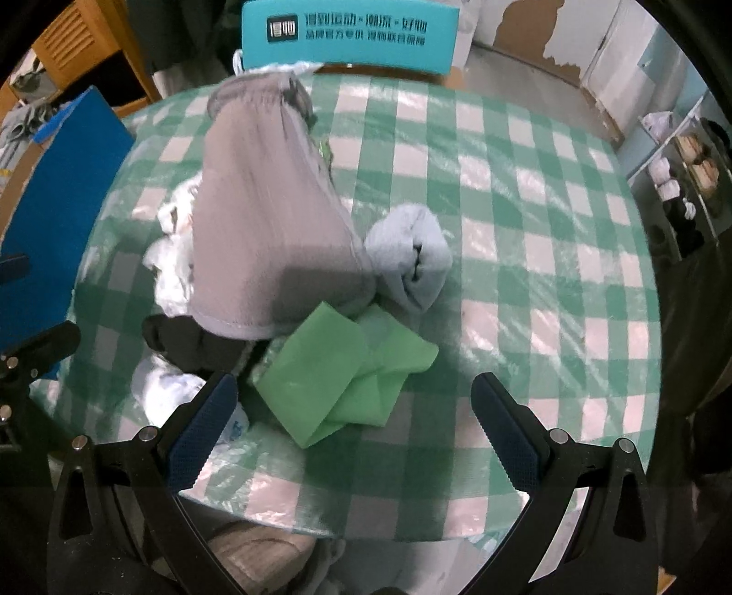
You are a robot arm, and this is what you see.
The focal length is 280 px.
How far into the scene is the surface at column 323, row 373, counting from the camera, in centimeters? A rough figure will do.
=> ~14 centimeters
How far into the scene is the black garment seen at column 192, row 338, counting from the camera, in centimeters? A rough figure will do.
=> ~15 centimeters
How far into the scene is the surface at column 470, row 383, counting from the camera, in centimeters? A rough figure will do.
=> ~17 centimeters
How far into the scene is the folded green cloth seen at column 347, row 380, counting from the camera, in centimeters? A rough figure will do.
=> ~15 centimeters
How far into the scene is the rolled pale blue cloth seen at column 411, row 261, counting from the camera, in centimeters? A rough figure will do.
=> ~16 centimeters
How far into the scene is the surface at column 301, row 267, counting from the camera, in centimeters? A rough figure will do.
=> ~15 centimeters
